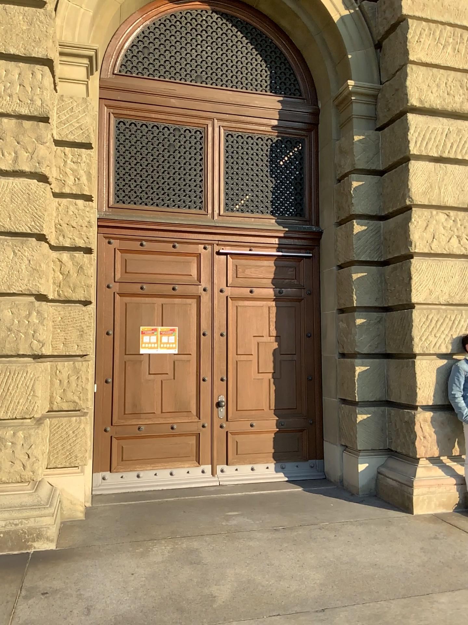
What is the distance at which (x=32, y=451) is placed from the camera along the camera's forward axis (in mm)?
4348

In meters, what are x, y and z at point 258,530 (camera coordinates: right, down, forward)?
(0.21, 1.90, 4.38)

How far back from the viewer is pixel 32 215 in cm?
449

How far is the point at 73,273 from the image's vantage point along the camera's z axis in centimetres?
496

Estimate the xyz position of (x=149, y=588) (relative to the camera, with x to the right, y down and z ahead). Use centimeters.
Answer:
(-54, 181, 331)

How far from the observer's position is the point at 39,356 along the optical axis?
4.47 meters

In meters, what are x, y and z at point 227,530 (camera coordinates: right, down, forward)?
(-0.05, 1.89, 4.38)

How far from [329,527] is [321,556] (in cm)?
68

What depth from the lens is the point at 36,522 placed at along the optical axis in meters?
4.01

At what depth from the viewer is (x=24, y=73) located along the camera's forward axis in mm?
4535

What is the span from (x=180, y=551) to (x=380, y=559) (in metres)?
1.47

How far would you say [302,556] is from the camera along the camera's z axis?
3.82 meters

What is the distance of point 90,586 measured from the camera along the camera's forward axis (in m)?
3.36

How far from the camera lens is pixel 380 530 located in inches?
173
